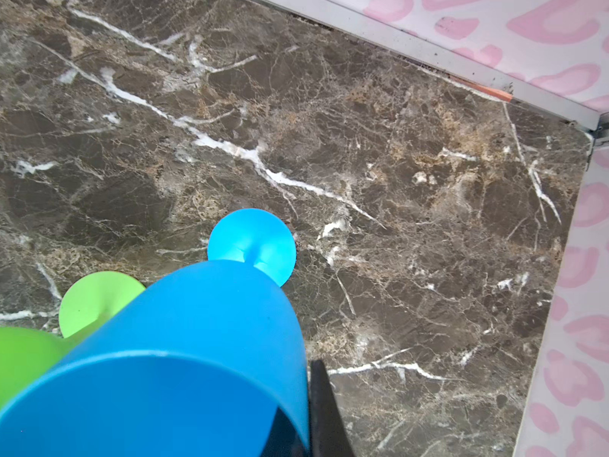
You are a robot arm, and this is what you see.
depth from camera for the surface at (544, 312)
[1] 0.143 metres
[2] 0.312 metres
2
depth from camera for the surface at (71, 122)
[1] 0.807 metres
[2] 0.408 metres
[3] 0.207 metres
3
depth from camera for the surface at (419, 181)
[1] 0.268 metres
[2] 0.125 metres
1
